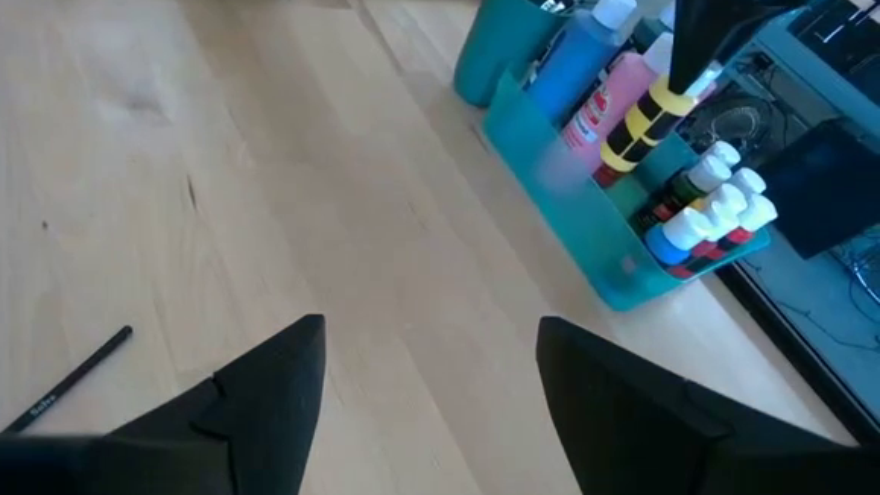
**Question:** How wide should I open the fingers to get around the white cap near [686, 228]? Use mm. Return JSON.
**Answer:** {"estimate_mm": 30}

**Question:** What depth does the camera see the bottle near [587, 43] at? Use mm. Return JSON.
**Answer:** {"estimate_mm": 409}

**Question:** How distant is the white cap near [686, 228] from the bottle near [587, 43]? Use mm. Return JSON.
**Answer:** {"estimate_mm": 172}

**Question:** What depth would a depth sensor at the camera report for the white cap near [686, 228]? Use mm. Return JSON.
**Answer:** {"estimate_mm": 367}

